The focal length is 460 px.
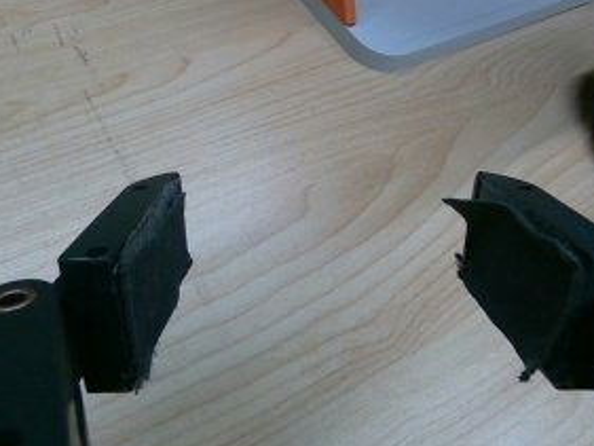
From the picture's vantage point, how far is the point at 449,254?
210 mm

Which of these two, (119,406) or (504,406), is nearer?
(119,406)

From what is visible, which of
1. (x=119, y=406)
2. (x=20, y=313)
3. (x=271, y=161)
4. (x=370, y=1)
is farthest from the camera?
(x=370, y=1)

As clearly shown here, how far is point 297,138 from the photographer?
22.7 centimetres

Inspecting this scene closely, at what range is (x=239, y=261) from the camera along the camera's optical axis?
19.0 centimetres

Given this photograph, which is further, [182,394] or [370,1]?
[370,1]

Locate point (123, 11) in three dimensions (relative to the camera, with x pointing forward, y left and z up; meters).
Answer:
(0.248, 0.095, 0.116)

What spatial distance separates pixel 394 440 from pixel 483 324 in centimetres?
6.4

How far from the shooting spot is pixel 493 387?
183mm

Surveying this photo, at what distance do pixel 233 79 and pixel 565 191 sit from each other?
0.609 ft

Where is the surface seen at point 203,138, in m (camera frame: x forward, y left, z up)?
(0.217, 0.044, 0.040)

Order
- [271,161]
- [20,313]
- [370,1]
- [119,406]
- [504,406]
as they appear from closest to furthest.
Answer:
[20,313], [119,406], [504,406], [271,161], [370,1]

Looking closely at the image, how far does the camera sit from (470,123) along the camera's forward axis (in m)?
0.255

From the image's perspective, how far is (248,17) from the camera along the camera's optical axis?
10.41 inches

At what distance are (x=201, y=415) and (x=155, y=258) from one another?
3.64 inches

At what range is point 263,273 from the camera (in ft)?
0.619

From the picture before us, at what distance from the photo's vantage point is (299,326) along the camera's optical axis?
0.181m

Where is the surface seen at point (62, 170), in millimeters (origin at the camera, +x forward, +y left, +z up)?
(195, 100, 23)

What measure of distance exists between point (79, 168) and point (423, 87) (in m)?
0.187

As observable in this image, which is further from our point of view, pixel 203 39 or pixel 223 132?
pixel 203 39

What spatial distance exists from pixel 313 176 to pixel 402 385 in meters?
0.099

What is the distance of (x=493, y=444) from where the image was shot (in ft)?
0.564

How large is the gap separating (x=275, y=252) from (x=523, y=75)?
8.11 inches
